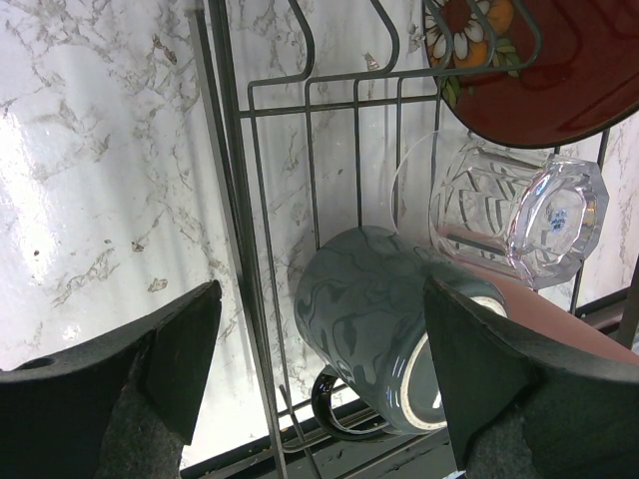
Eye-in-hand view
What's the distance from my viewpoint to point (47, 114)?
Approximately 0.173 metres
Tell which is farther away: point (225, 379) or point (20, 157).
Point (225, 379)
how far apart point (225, 379) and point (47, 114)
Approximately 0.181 metres
From the camera's point of view, which is nearer: point (19, 326) or point (257, 421)?
Point (19, 326)
Which would the camera see as farther away: point (172, 336) or point (270, 149)?
Point (270, 149)
I'd like to know the distance between point (270, 149) and point (20, 157).
Approximately 0.118 metres
Report the point-to-point distance between point (19, 326) and point (172, 336).
Approximately 0.145 metres
